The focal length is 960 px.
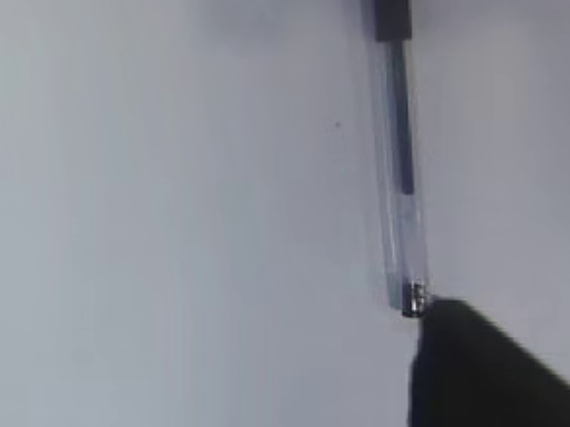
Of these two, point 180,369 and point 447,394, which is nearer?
point 447,394

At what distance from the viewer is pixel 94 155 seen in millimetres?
274

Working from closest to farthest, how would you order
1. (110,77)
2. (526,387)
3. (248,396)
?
(526,387), (110,77), (248,396)

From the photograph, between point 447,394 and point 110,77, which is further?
point 110,77

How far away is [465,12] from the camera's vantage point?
0.295 metres

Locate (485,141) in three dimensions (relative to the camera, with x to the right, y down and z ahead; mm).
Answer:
(60, -22, 302)

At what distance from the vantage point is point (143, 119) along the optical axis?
0.276 metres

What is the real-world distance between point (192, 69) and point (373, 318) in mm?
94

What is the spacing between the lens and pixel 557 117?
12.06 inches

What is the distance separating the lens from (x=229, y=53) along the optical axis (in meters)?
0.279

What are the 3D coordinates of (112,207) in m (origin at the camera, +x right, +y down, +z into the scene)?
(-0.050, -0.001, 0.278)

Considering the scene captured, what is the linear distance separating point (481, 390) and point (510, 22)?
21.6cm

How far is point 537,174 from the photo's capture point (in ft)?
1.010

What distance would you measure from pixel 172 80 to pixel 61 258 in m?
0.061

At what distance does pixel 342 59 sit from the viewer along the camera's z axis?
0.287m

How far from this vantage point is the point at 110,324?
283mm

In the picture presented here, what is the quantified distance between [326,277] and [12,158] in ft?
0.330

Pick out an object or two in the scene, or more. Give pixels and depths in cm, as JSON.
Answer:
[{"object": "pen", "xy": [389, 55], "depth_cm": 29.0}]
